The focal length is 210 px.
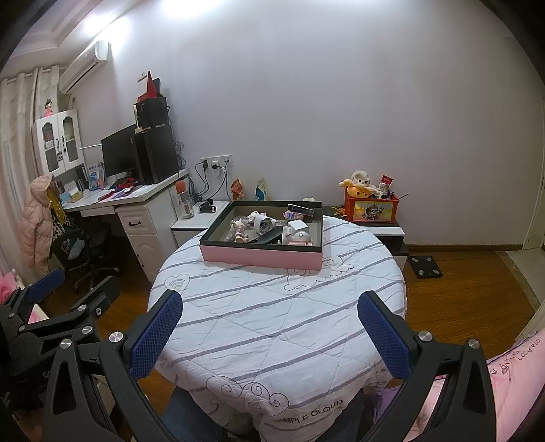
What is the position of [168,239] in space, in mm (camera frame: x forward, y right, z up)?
(1302, -670, -41)

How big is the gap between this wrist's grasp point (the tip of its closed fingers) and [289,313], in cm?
24.6

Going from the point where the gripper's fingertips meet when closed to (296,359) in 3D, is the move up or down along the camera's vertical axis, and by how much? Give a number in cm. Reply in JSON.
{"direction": "down", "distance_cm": 15.1}

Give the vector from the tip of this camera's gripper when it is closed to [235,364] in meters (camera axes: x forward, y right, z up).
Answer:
(0.140, -0.051, -0.161)

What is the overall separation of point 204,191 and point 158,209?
46.6 centimetres

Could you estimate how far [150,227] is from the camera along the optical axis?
1.15 meters

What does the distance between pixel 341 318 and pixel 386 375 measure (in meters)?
0.15

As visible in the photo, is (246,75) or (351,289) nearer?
(351,289)

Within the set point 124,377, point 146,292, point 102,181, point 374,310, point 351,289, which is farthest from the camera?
point 102,181

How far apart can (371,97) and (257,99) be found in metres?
0.75

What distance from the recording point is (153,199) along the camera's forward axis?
44.63 inches

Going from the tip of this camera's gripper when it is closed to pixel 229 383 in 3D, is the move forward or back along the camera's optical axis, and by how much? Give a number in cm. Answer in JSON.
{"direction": "forward", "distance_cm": 11.5}

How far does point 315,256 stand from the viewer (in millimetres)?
426

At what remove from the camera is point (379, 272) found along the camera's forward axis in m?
0.41

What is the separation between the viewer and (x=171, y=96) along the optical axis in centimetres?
120.4

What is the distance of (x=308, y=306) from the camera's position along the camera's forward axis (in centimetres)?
35.7

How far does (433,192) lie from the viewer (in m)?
1.22

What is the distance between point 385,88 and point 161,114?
1.51 meters

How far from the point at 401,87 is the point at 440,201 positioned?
0.92m

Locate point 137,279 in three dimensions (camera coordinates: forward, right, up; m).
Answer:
(1.514, -1.116, -0.395)

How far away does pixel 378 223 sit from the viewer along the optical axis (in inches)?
46.52

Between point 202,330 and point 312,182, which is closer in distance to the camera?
point 202,330

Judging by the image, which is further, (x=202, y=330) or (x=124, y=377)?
(x=202, y=330)

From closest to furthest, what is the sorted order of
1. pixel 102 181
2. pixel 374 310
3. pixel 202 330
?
pixel 374 310, pixel 202 330, pixel 102 181

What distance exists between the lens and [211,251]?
0.48 metres

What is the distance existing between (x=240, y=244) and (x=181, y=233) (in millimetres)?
1011

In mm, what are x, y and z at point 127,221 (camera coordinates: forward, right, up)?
(1147, -915, 76)
